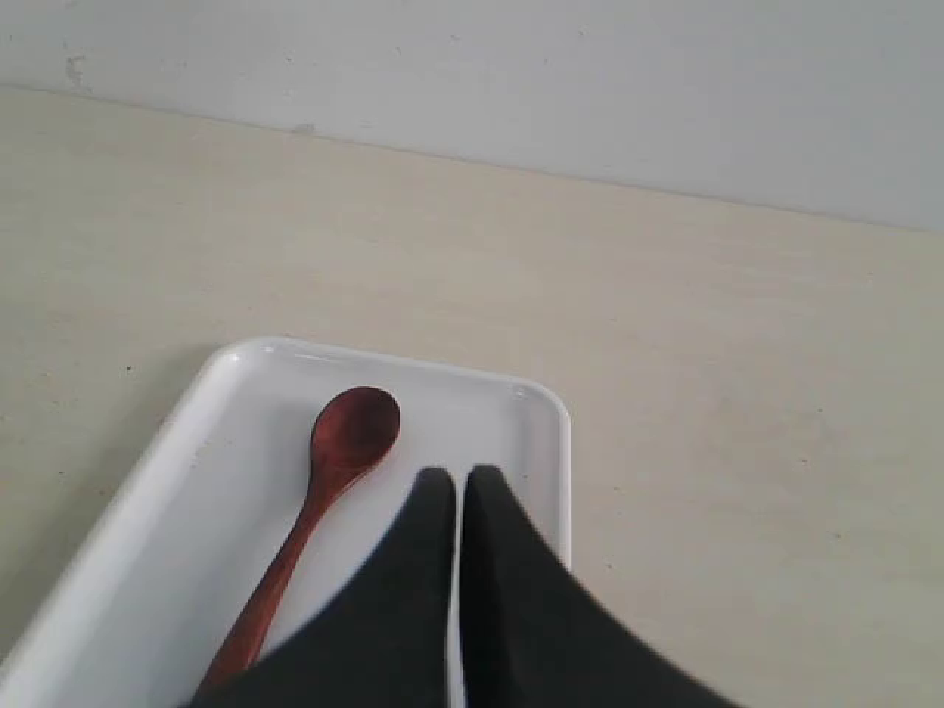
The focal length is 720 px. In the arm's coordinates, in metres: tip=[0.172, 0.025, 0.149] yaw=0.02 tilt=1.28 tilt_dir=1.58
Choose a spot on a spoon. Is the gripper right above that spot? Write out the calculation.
Spoon: at (317, 502)
Where the gripper would land: below the image
Error right in the image: about -0.056 m
Error up in the image: about 0.147 m
Image right, in the arm's axes = (cos(yaw), sin(yaw)) = (cos(0.02), sin(0.02)) = (1.000, 0.020)
Image up, in the arm's axes = (-sin(yaw), cos(yaw)) = (-0.020, 1.000)
Move = error right * image right + error up * image up = -0.056 * (1.000, 0.020) + 0.147 * (-0.020, 1.000) = (-0.059, 0.146) m
New position = tip + move = (0.172, 0.025) + (-0.059, 0.146) = (0.113, 0.171) m
Length of the move = sqrt((-0.059)^2 + 0.146^2) = 0.157 m
Lined up (within 0.02 m)? 0.157 >= 0.02, so no
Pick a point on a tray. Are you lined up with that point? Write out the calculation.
Tray: at (179, 516)
Where the gripper would land: below the image
Error right in the image: about -0.117 m
Error up in the image: about 0.138 m
Image right, in the arm's axes = (cos(yaw), sin(yaw)) = (cos(0.02), sin(0.02)) = (1.000, 0.020)
Image up, in the arm's axes = (-sin(yaw), cos(yaw)) = (-0.020, 1.000)
Move = error right * image right + error up * image up = -0.117 * (1.000, 0.020) + 0.138 * (-0.020, 1.000) = (-0.120, 0.136) m
New position = tip + move = (0.172, 0.025) + (-0.120, 0.136) = (0.052, 0.161) m
Length of the move = sqrt((-0.120)^2 + 0.136^2) = 0.181 m
Lined up (within 0.02 m)? 0.181 >= 0.02, so no
